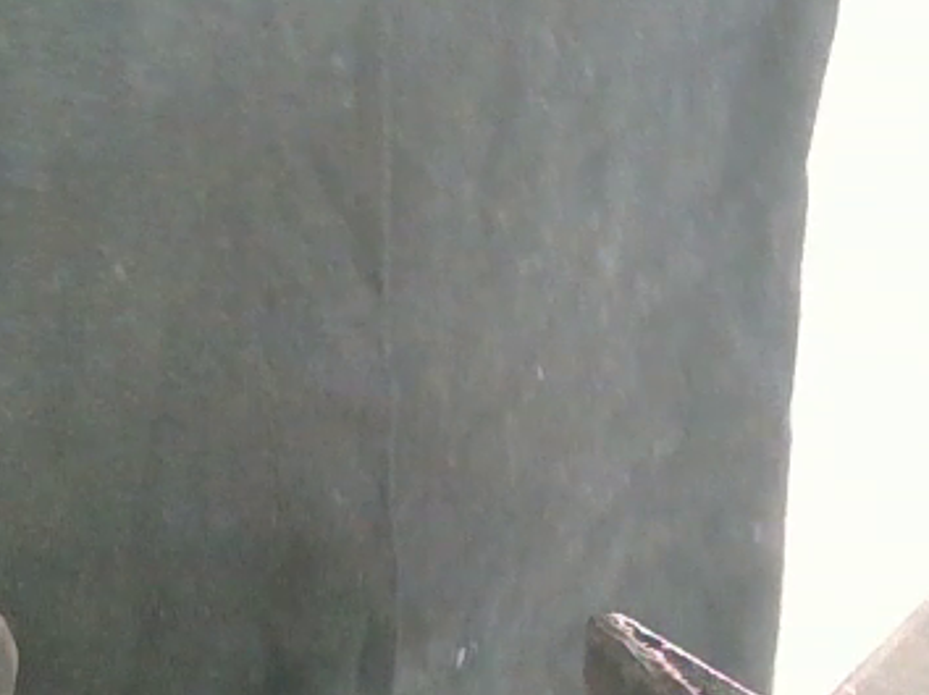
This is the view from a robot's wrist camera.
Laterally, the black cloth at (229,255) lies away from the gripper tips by 0.9 cm to the left.
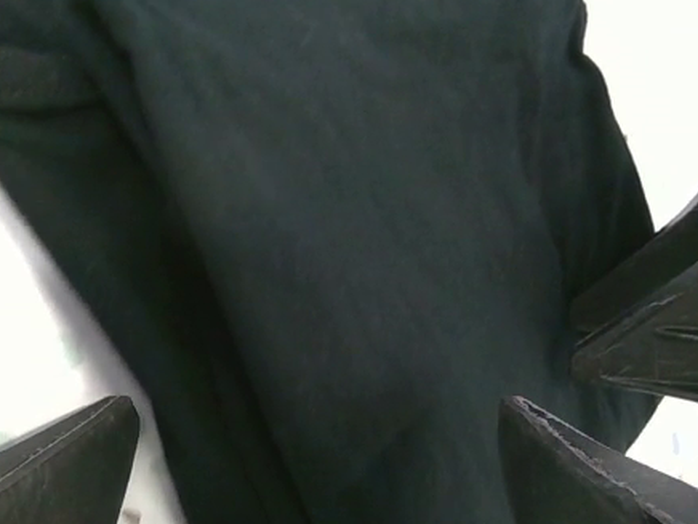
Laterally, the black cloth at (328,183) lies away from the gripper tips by 0.3 cm to the right.
